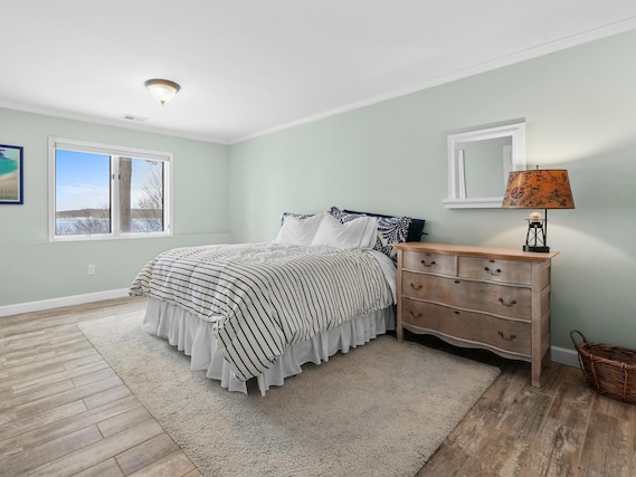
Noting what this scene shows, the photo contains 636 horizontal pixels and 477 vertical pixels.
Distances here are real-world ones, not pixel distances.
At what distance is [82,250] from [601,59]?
5362 mm

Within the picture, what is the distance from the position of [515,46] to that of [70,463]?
371cm

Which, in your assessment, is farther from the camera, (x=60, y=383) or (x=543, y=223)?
(x=543, y=223)

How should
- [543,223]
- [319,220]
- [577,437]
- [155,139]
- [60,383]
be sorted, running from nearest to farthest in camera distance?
[577,437]
[60,383]
[543,223]
[319,220]
[155,139]

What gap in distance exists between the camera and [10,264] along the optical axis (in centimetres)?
371

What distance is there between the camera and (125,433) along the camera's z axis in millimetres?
1699

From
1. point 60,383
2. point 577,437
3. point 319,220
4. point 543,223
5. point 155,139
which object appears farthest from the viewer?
point 155,139

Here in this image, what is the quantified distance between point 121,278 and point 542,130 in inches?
193

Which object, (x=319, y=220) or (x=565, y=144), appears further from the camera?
(x=319, y=220)

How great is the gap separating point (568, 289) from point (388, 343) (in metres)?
1.38

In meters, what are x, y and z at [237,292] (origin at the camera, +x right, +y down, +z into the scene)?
(-0.48, 0.32, 2.05)

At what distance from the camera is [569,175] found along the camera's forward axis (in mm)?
2551

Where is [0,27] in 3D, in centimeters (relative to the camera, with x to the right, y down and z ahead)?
(-211, -140, 224)

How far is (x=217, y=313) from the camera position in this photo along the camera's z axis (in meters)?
2.09

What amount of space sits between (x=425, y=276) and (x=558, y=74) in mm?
1763

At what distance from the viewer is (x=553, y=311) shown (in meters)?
2.64

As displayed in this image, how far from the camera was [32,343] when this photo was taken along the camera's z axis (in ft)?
9.42

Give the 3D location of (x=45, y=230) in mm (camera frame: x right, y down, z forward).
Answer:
(-3219, -92, 3999)

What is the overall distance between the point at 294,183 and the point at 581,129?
310 cm

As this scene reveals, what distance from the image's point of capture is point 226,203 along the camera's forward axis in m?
5.80

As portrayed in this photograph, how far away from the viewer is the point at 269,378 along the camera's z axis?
2.16 m

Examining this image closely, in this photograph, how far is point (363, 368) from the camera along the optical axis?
2.44 m

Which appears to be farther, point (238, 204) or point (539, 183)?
point (238, 204)
